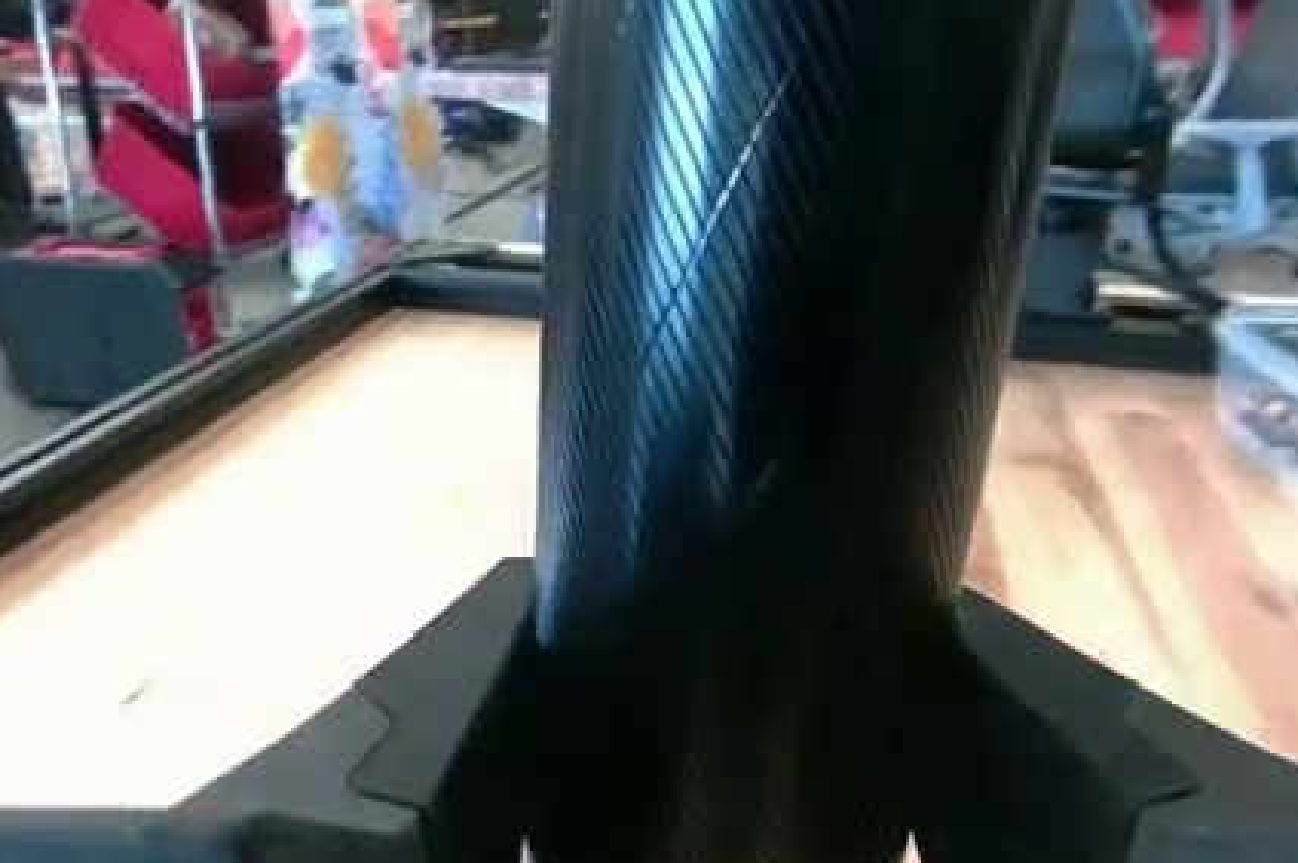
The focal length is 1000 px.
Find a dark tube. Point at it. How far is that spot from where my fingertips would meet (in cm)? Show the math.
Where the fingertips would meet: pixel (708, 602), depth ≈ 11.0 cm
Dark tube: pixel (809, 13), depth ≈ 6.3 cm
Forward = object depth - fingertip depth = 6.3 - 11.0 = -4.7 cm
Right of the fingertips ≈ 0.2 cm
Down from the fingertips ≈ -4.5 cm
Distance = sqrt(forward^2 + right^2 + down^2) = sqrt((-4.7)^2 + 0.2^2 + (-4.5)^2) = 6.5 cm
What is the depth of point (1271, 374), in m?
0.401
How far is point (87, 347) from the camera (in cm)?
244.3
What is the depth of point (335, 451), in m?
0.417
